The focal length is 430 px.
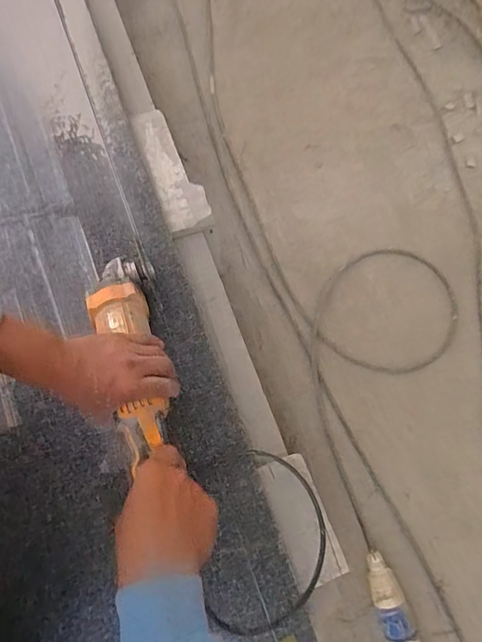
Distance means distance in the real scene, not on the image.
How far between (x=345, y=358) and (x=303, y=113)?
584mm

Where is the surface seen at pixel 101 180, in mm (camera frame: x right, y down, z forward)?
(-222, -221, 682)

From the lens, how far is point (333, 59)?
1082mm

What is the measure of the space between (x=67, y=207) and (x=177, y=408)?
0.36 meters

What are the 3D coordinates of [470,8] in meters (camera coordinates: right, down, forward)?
(0.567, -0.773, 1.161)

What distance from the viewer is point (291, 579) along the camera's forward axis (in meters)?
0.52

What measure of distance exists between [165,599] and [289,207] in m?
0.80

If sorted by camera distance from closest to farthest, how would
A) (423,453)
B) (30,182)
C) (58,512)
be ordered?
(58,512)
(30,182)
(423,453)

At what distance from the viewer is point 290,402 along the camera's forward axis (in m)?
0.78

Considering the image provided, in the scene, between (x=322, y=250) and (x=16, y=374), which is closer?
(x=16, y=374)

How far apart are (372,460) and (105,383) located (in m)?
0.56

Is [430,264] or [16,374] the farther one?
[430,264]

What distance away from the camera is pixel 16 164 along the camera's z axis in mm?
697

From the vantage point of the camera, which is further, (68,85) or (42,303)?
(68,85)

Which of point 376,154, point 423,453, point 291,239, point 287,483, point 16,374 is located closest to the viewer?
point 16,374

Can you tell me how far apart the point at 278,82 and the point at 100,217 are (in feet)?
2.06

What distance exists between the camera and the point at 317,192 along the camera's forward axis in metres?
0.96

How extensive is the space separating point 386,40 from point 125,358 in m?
1.10

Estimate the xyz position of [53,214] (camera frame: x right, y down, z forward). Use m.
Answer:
(-0.294, -0.165, 0.664)

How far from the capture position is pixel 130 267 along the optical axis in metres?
0.57

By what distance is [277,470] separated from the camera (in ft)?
1.94

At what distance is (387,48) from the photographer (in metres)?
1.10

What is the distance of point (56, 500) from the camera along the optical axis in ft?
1.72
